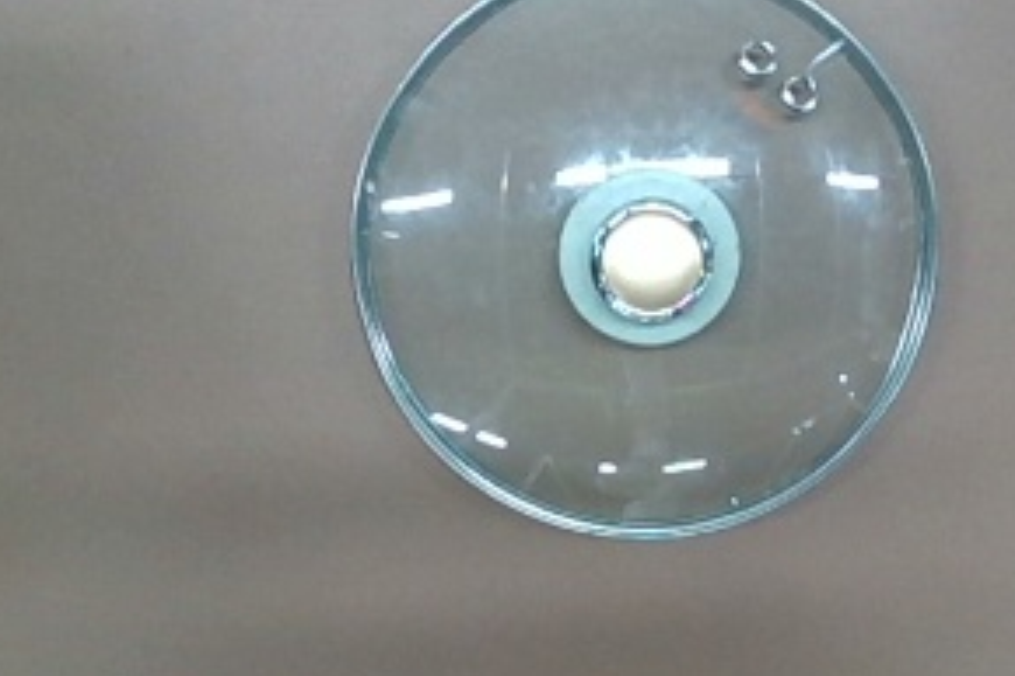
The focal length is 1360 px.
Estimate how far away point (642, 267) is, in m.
0.52
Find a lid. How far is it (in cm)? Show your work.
Pixel: (642, 246)
Edge pixels: (355, 245), (932, 245)
Apparent size = 932 - 355 = 577 px
True size ~ 23.7 cm
Distance from the camera = focal length * true size / apparent size = 1360 * 23.7 / 577 = 55.9 cm
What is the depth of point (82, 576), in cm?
57.5
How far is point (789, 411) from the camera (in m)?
0.57
